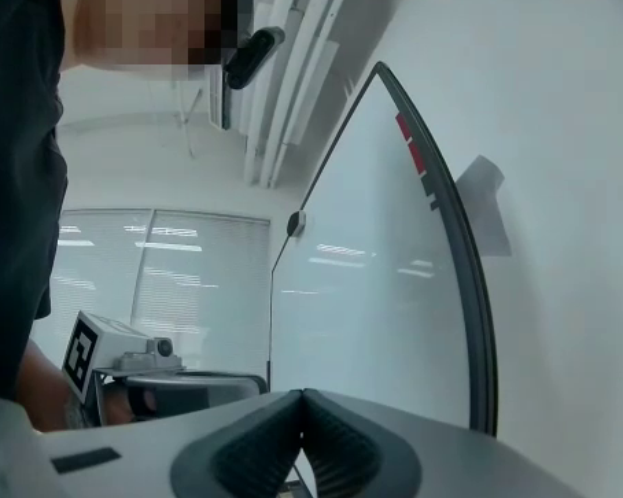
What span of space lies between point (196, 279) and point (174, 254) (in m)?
0.304

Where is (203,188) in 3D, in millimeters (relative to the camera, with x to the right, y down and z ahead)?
(-1045, -625, 1902)

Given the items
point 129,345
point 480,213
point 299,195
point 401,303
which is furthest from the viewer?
point 299,195

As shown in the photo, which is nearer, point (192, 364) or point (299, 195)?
point (192, 364)

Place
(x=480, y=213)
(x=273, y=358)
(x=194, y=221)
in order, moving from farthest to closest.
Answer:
(x=194, y=221) → (x=273, y=358) → (x=480, y=213)

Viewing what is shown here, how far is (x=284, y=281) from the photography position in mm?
952

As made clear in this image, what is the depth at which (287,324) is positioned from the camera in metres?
0.804

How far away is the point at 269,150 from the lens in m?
1.744

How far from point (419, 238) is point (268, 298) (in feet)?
5.158

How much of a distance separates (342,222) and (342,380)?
1.016 feet

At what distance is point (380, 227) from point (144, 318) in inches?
70.54

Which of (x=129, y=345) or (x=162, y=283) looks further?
(x=162, y=283)

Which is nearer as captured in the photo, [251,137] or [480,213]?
[480,213]

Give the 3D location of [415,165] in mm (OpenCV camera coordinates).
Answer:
(125, -105, 239)

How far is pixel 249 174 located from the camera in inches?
78.34

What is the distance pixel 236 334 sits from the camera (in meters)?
1.456

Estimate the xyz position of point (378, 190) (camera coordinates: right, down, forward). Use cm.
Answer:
(10.1, -9.2, 31.4)

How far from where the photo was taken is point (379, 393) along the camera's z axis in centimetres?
22.9

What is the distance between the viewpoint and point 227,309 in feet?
4.959

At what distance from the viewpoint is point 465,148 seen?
0.183 meters

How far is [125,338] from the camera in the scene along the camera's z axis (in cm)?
13.1

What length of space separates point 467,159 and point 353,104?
34.8cm
